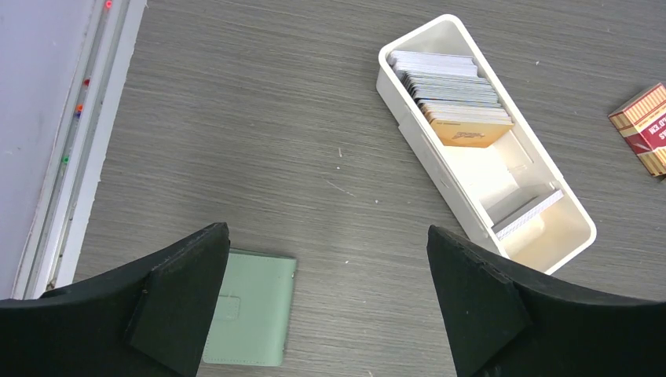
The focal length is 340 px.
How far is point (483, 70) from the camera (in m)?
0.34
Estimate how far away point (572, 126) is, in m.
0.41
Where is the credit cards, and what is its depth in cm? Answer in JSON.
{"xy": [459, 107], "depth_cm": 33.2}
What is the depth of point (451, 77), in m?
0.34
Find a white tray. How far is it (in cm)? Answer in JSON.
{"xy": [428, 154], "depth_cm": 35.0}
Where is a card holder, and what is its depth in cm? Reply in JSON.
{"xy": [252, 306], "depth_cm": 32.7}
